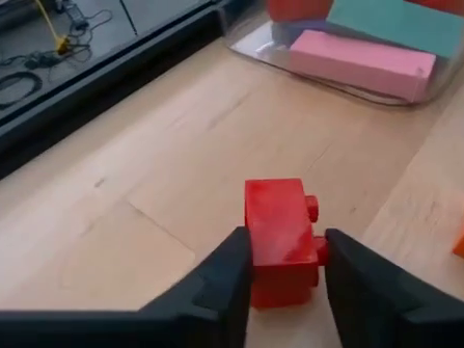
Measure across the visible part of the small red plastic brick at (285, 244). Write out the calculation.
Actual size ≈ 4.2 cm
Opposite edges: (280, 179), (290, 304)
Size in the image = √((290 − 280)² + (304 − 179)²) = 125 px
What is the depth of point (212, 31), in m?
0.240
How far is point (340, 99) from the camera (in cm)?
18.7
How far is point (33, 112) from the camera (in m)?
0.172
